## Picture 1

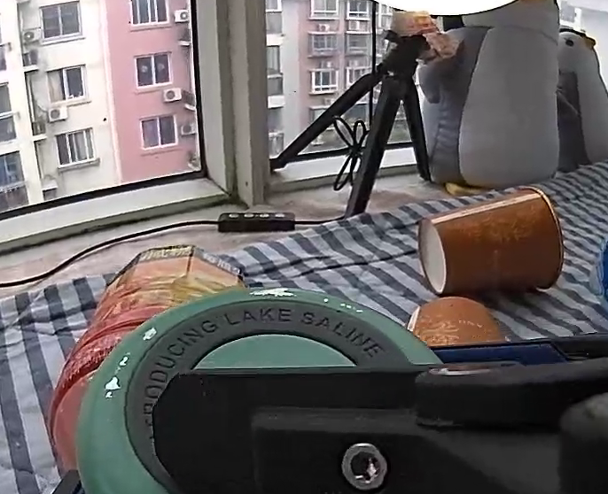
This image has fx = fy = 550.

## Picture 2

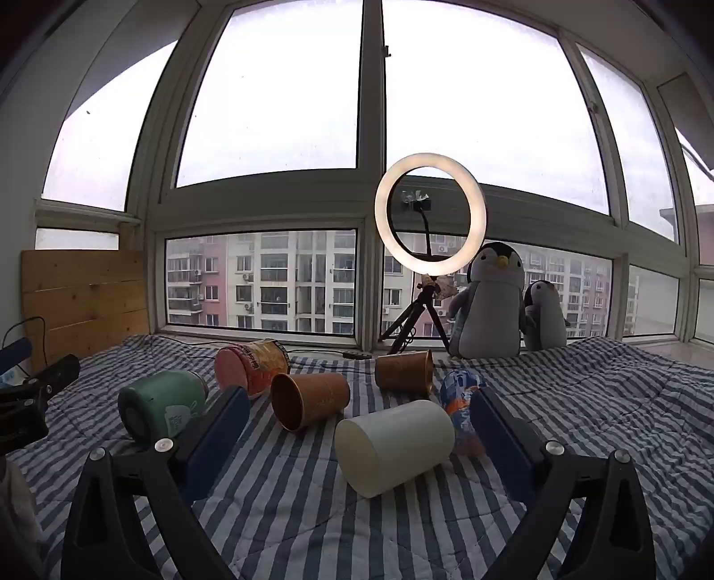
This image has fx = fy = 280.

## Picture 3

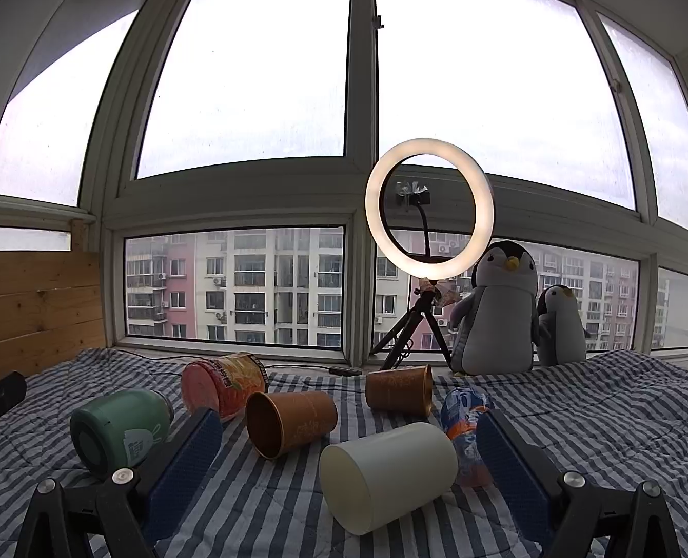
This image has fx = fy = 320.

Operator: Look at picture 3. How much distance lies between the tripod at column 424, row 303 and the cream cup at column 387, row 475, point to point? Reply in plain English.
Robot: Around 433mm, point to point.
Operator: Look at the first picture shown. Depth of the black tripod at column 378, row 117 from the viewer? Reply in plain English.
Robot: It's roughly 481mm from the lens.
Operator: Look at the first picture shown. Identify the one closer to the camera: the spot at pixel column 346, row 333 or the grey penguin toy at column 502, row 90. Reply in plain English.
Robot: It's the spot at pixel column 346, row 333.
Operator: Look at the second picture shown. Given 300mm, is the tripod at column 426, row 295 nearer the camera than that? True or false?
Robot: False.
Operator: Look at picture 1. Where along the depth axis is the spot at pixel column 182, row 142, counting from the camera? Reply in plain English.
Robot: The depth is 552mm.
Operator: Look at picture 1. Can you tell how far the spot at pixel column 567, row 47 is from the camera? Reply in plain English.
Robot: It's 650mm away.
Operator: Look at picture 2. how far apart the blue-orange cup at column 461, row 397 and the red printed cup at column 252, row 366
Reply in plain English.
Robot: I get 265mm.
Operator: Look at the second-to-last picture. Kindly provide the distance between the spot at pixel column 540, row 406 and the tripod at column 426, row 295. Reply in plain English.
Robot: Around 336mm, point to point.
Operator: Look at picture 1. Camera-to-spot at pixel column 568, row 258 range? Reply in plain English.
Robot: About 415mm from the camera.
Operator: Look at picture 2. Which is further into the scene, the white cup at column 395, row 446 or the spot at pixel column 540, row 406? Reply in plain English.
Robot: The spot at pixel column 540, row 406, by depth.
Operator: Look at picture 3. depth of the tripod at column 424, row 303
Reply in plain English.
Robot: Close to 585mm.
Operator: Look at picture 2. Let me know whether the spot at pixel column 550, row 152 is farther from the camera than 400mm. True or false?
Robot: True.
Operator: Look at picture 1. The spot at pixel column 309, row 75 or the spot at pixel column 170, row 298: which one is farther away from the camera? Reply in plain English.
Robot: The spot at pixel column 309, row 75.
